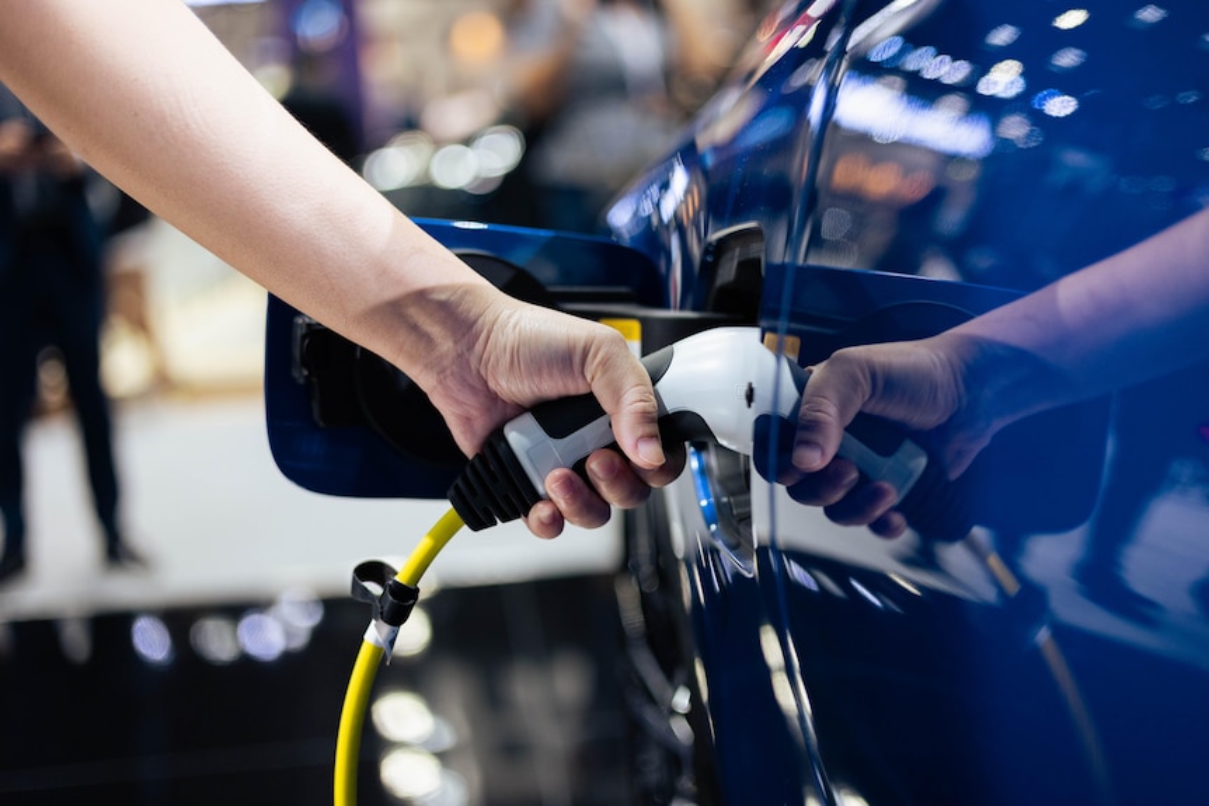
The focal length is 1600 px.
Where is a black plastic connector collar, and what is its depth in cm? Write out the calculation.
Location: (492, 487)
Edge pixels: (471, 529), (511, 446)
Span in pixels = √((511 - 471)² + (529 - 446)²) = 92 px
True span ≈ 4.4 cm
Distance = focal length × true span / span in pixels = 1600 × 4.4 / 92 = 76.5 cm
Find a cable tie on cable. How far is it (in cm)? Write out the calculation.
Location: (385, 599)
Edge pixels: (369, 559), (389, 660)
Span in pixels = √((389 - 369)² + (660 - 559)²) = 103 px
True span ≈ 5.1 cm
Distance = focal length × true span / span in pixels = 1600 × 5.1 / 103 = 79.2 cm
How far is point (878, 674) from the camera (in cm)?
62.0
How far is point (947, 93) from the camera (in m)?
0.600
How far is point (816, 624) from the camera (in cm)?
64.9
